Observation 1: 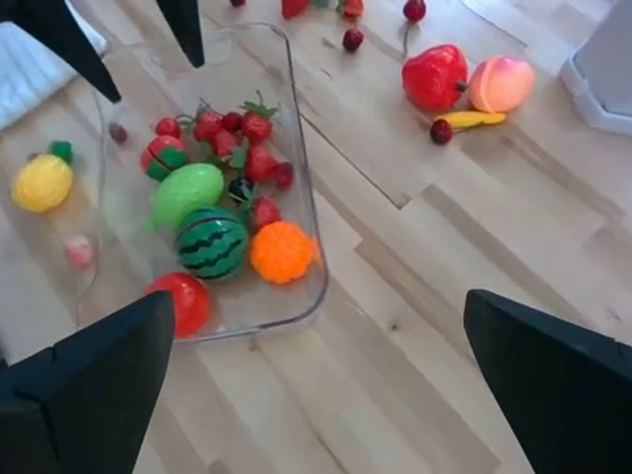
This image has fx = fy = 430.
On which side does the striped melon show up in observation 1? Left.
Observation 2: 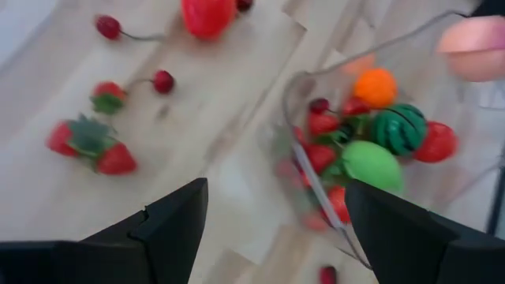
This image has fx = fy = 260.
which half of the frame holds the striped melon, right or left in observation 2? Right.
